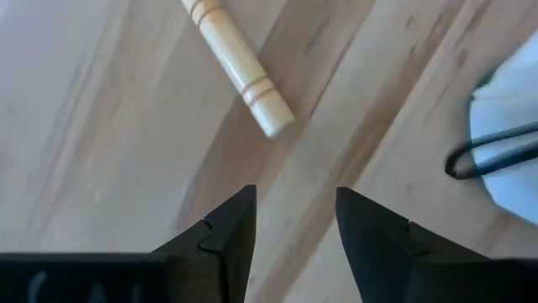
| the ringed wooden handle @ <237, 68> height off gripper centerline, wrist view | 49 millimetres up |
| TCP lateral offset to the ringed wooden handle @ <237, 68> | 27 millimetres left |
| the ringed wooden handle @ <237, 68> distance from viewpoint | 139 millimetres |
